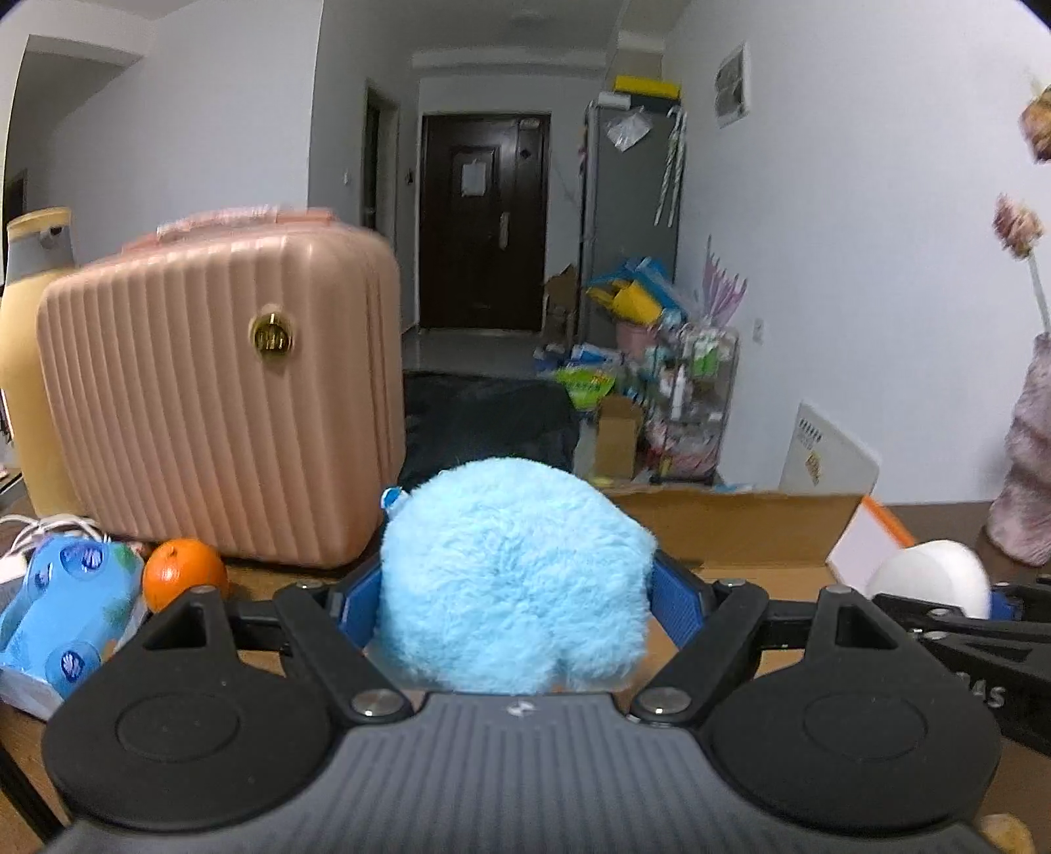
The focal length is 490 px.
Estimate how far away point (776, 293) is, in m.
1.447
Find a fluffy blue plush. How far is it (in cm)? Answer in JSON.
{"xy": [516, 576], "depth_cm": 12.2}
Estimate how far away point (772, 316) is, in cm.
148.5
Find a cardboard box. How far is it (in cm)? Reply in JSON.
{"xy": [622, 419], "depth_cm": 200.4}
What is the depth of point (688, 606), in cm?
11.1
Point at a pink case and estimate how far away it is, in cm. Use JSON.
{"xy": [191, 422], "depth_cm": 27.1}
